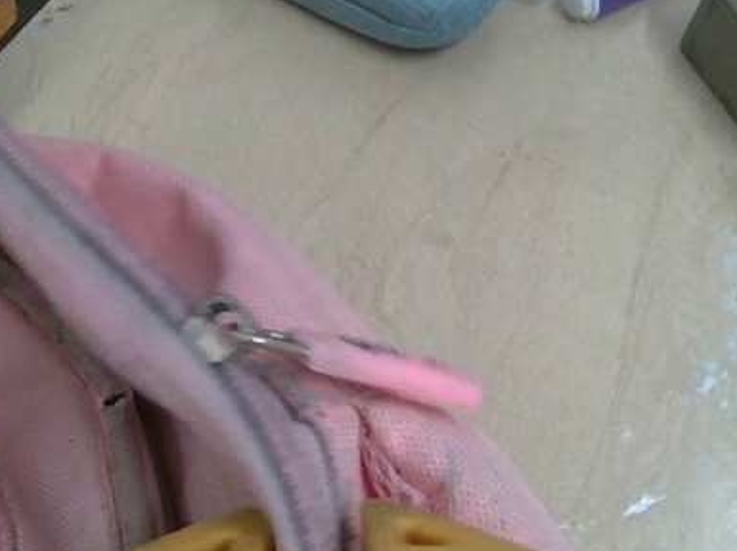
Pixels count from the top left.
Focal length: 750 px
Q1. Sliding a ruler held flat across the picture from its top edge downward, which of the metal zip slider at (223, 326) or the zip strip at (52, 230) does the ruler reach first? Return JSON.
A1. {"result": "the zip strip"}

Q2. If each object's y is its pixel distance from the top edge of the image, which is nearer zero, the metal zip slider at (223, 326) or the zip strip at (52, 230)? Return JSON.
A2. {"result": "the zip strip"}

Q3. A box must be placed so both the zip strip at (52, 230) and the metal zip slider at (223, 326) are to its right in the image. Which one should it sit just beside, the zip strip at (52, 230) or the metal zip slider at (223, 326)? Return JSON.
A3. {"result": "the zip strip"}

Q4. Is the metal zip slider at (223, 326) less or more of a hazard to an arm working on the left side of the view than to one on the right? Return JSON.
A4. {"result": "more"}

